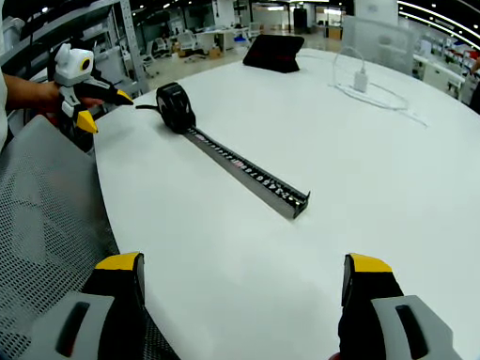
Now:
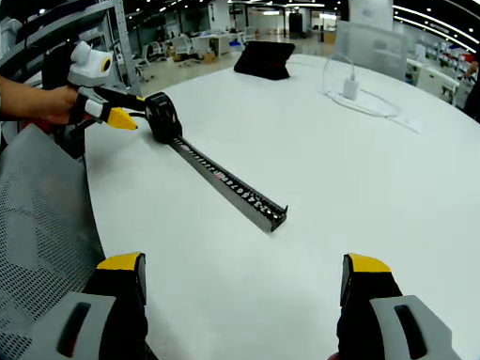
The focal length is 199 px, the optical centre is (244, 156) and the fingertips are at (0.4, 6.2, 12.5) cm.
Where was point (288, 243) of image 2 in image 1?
[307, 232]
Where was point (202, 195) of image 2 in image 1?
[218, 184]
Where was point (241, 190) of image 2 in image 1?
[261, 177]
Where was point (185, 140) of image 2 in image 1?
[199, 130]
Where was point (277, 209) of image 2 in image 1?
[299, 196]
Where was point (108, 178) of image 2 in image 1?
[120, 168]
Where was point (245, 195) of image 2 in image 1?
[266, 182]
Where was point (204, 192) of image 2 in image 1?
[221, 181]
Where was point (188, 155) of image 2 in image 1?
[203, 144]
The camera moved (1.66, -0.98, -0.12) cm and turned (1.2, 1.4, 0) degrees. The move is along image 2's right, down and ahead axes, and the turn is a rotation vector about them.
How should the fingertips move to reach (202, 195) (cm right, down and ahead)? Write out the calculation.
In image 1: (218, 184)
Lens distortion: too large to triangulate
Depth ~ 23.1 cm
Right of the camera ~ -5.1 cm
Down from the camera ~ 4.7 cm
From the fingertips = (right, down, depth) - fingertips = (-5.1, 4.7, 23.1) - (0.4, 6.2, 12.5) = (-5.5, -1.5, 10.6) cm
Between the fingers? no
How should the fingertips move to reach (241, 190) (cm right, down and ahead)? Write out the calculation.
In image 1: (261, 177)
Lens distortion: small
With the camera's turn undone = (261, 177) rotated by (-1.2, -1.4, 0) degrees = (256, 181)
Shift in x = 256 - 241 = 15 px
Pixels from centre = 256 - 244 = 12 px
Depth = (focal length * move right - pixels from centre * move ahead) / shift = (199 * 1.66 - 12 * (-0.12)) / 15 = (330.34 - (-1.44)) / 15 = 331.78 / 15 = 22.1 cm
Right of the camera = (x - centre x) * depth / focal length = (241 - 244) * 22.1 / 199 = -0.3 cm
Down from the camera = (y - centre y) * depth / focal length = (190 - 156) * 22.1 / 199 = 3.8 cm
From the fingertips = (right, down, depth) - fingertips = (-0.3, 3.8, 22.1) - (0.4, 6.2, 12.5) = (-0.7, -2.4, 9.6) cm
Between the fingers? no
